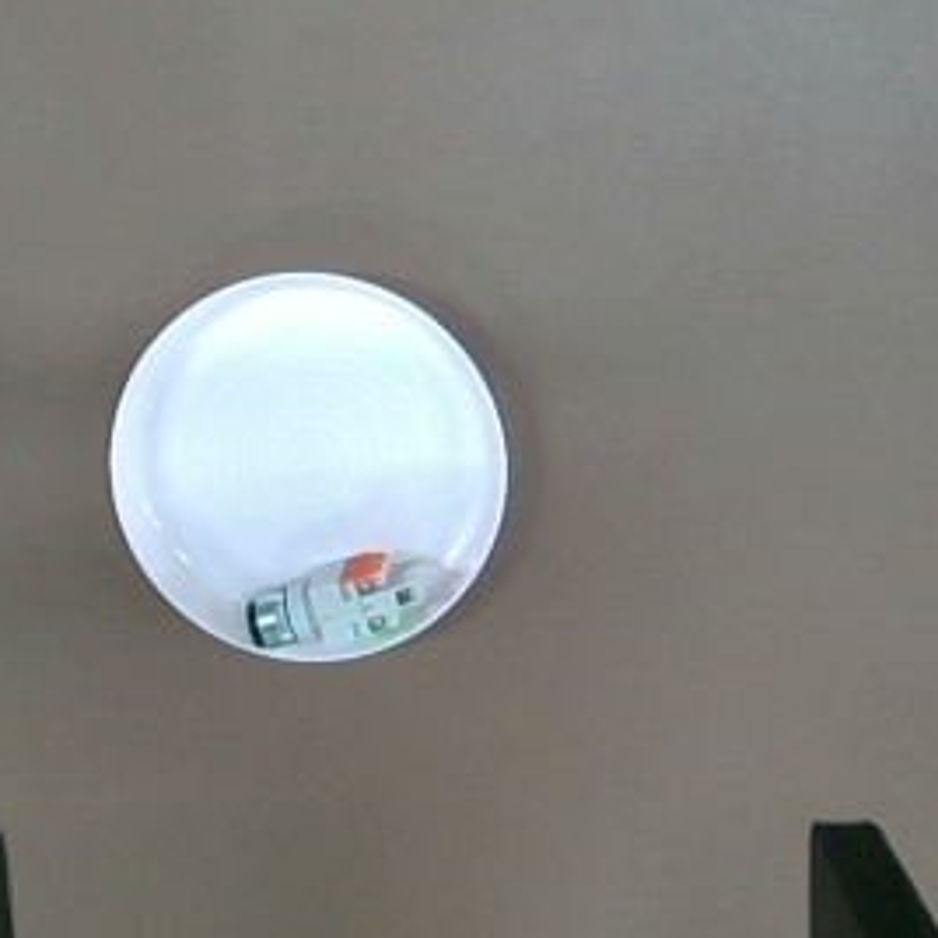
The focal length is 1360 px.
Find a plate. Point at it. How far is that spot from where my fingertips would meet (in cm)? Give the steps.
Where the fingertips would meet: at (413, 852), depth ~ 16.4 cm
Plate: at (309, 456), depth ~ 63.6 cm
Ahead = object depth - fingertip depth = 63.6 - 16.4 = 47.2 cm
Right of the fingertips ~ -7.9 cm
Down from the fingertips ~ -1.4 cm
Straight-line distance = sqrt(ahead**2 + right**2 + down**2) = sqrt(47.2**2 + (-7.9)**2 + (-1.4)**2) = 47.9 cm
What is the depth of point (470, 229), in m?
0.625
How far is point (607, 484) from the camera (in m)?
0.640
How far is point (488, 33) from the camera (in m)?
0.611
